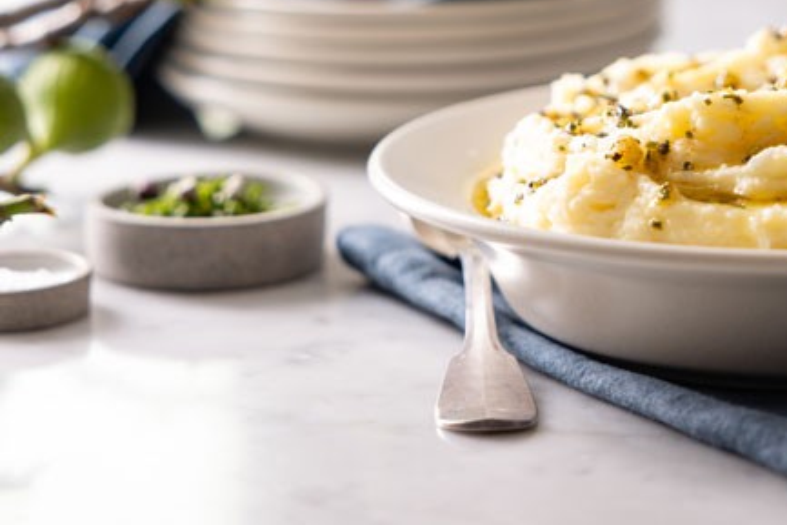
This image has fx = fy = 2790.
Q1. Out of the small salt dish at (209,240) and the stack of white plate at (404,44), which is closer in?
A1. small salt dish

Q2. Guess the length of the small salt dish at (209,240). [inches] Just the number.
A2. 3.1

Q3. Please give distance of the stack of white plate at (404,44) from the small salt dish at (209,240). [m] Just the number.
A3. 0.178

